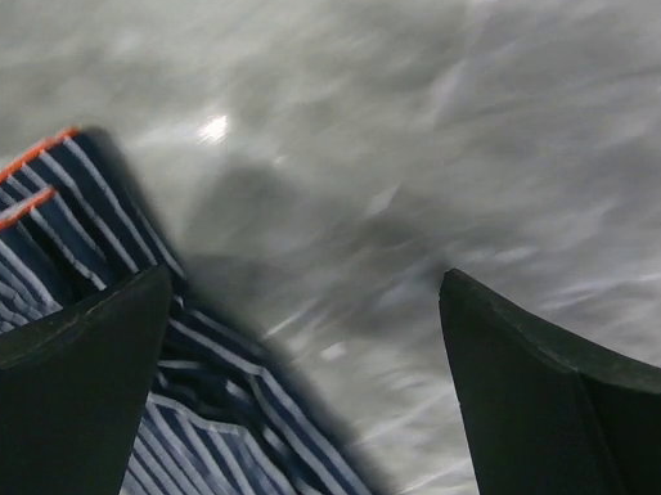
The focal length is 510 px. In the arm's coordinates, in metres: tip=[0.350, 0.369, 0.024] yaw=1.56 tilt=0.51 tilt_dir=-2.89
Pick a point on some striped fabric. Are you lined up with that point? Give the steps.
Striped fabric: pixel (234, 450)
Going straight down, the gripper lands at: (305, 268)
Gap right in the picture ≈ -0.027 m
Gap up in the picture ≈ -0.076 m
Picture right, in the arm's axes = (cos(yaw), sin(yaw)) = (cos(1.56), sin(1.56)) = (0.011, 1.000)
Picture up, in the arm's axes = (-sin(yaw), cos(yaw)) = (-1.000, 0.011)
Move = gap right · picture right + gap up · picture up = -0.027 · (0.011, 1.000) + (-0.076) · (-1.000, 0.011) = (0.076, -0.028) m
Target = tip + move = (0.350, 0.369) + (0.076, -0.028) = (0.426, 0.341) m
Length of the move = √(0.076² + (-0.028)²) = 0.081 m
Lined up (within 0.02 m)? 0.081 ≥ 0.02, so no
